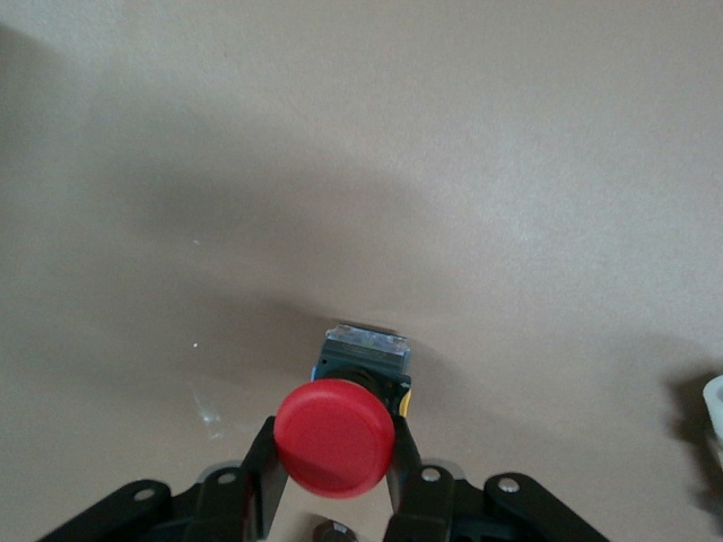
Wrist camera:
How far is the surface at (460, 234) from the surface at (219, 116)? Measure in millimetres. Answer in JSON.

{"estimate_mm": 123}

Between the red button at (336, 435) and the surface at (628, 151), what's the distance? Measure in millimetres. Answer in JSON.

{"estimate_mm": 176}

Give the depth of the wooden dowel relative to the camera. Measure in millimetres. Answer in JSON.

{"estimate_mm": null}

